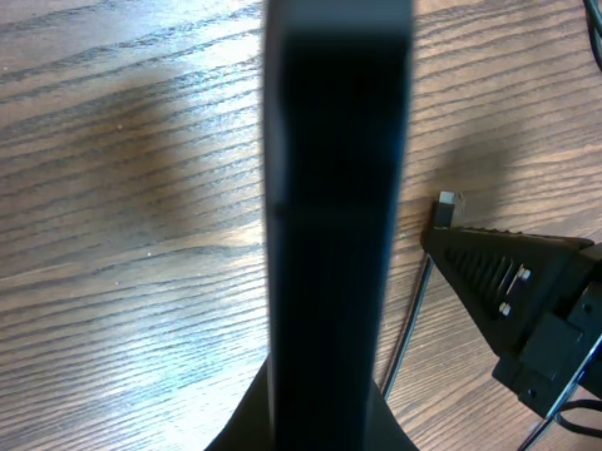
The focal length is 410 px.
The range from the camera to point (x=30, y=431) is 18.7 cm.
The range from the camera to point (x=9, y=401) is 18.0 cm.
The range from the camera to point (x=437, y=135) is 24.1 cm.
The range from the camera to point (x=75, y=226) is 17.3 cm.
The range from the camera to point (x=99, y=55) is 16.1 cm.
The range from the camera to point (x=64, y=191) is 16.8 cm.
